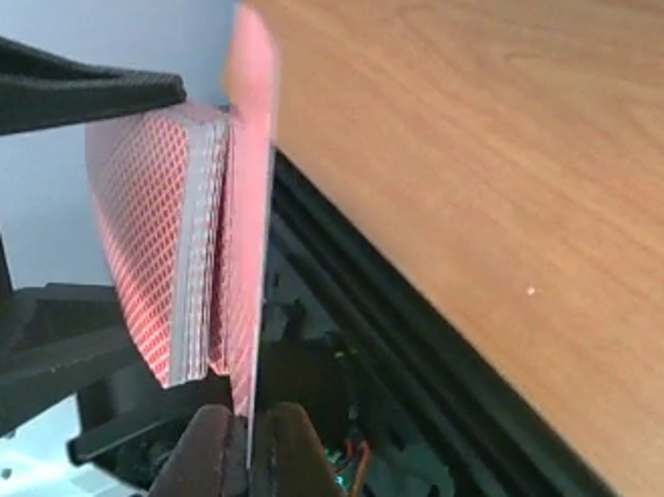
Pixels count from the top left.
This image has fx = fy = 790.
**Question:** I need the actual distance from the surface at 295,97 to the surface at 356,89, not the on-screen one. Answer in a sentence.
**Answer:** I get 6.7 cm.

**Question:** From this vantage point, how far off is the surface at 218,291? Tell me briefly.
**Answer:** Around 18.8 cm.

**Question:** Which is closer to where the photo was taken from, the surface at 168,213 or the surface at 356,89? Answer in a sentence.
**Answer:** The surface at 168,213 is nearer.

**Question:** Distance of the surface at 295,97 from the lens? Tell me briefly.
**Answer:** Around 50.7 cm.

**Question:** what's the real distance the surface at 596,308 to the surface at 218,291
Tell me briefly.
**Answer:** Somewhere around 18.0 cm.

